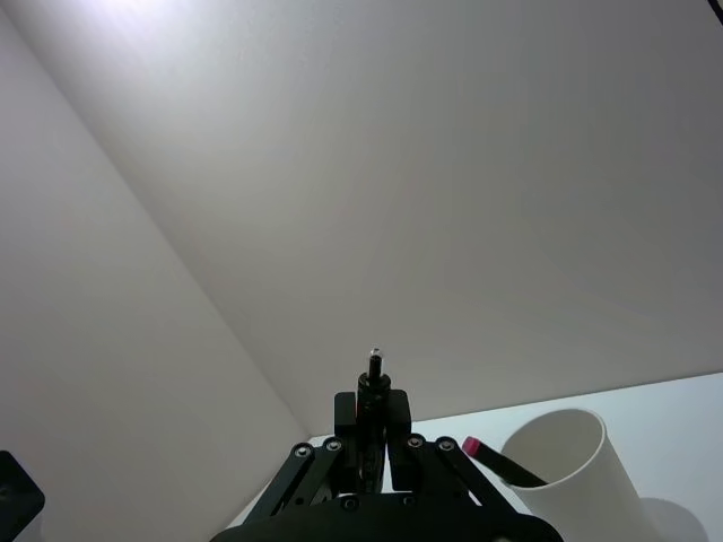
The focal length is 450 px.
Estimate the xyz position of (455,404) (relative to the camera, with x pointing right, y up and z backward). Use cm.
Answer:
(15.2, -21.0, -69.8)

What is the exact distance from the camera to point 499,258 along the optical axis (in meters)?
0.541

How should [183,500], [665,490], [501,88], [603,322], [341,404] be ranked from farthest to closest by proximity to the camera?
1. [183,500]
2. [603,322]
3. [501,88]
4. [665,490]
5. [341,404]

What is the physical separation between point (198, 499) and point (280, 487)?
2.712 feet

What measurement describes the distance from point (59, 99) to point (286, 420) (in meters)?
0.774

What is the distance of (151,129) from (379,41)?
0.478 m

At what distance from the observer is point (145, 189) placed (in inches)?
34.49

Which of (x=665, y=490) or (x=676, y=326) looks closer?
(x=665, y=490)

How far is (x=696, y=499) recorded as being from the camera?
14.11 inches

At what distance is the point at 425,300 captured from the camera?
2.089ft

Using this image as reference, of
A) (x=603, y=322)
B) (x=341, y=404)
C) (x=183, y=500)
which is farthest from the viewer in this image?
(x=183, y=500)

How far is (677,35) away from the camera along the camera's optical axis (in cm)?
35.6

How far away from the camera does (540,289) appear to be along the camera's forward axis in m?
0.531

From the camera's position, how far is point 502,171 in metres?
0.490

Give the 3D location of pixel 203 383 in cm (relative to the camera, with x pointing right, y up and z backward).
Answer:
(-30.7, -22.2, -87.9)

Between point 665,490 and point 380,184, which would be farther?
point 380,184

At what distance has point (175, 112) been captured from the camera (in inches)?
28.21

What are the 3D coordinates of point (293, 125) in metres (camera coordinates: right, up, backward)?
(-0.090, 0.200, -0.611)

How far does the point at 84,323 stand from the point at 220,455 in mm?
355

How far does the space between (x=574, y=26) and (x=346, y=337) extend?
1.765ft

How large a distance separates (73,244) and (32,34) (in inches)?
16.45

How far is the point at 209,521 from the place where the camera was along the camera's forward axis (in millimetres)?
826
